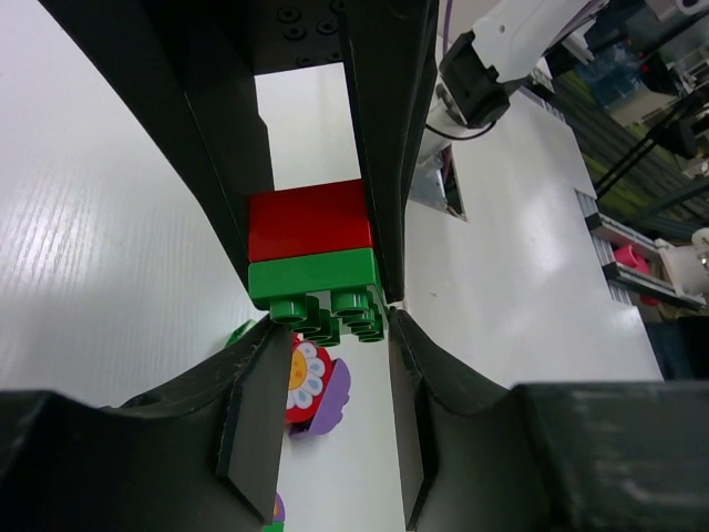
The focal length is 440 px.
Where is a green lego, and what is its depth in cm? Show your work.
Pixel: (326, 294)
Opposite edges: (259, 308), (381, 293)
Apparent span = sqrt((381 - 259)^2 + (308 - 293)^2) = 123 px
Physical span ≈ 3.2 cm
Distance = focal length * physical span / apparent span = 440 * 3.2 / 123 = 11.4 cm
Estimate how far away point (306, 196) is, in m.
0.112
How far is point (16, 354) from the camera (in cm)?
24.9
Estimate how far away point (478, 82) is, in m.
0.455
